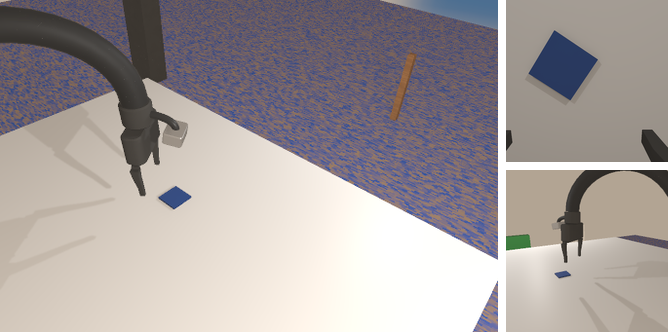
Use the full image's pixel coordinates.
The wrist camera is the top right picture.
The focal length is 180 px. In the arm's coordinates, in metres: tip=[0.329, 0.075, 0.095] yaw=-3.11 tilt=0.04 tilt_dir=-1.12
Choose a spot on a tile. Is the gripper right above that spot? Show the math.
Tile: pixel (562, 65)
Where the gripper would land: (581, 104)
Gap right in the picture ~ -0.018 m
Gap up in the picture ~ 0.042 m
Picture right, in the arm's axes = (cos(yaw), sin(yaw)) = (cos(-3.11), sin(-3.11)) = (-1.000, -0.032)
Picture up, in the arm's axes = (-sin(yaw), cos(yaw)) = (0.032, -1.000)
Move = gap right * picture right + gap up * picture up = -0.018 * (-1.000, -0.032) + 0.042 * (0.032, -1.000) = (0.019, -0.041) m
New position = tip + move = (0.329, 0.075) + (0.019, -0.041) = (0.348, 0.034) m
Length of the move = sqrt(0.019**2 + (-0.041)**2) = 0.045 m
Lined up (within 0.02 m)? 0.045 >= 0.02, so no
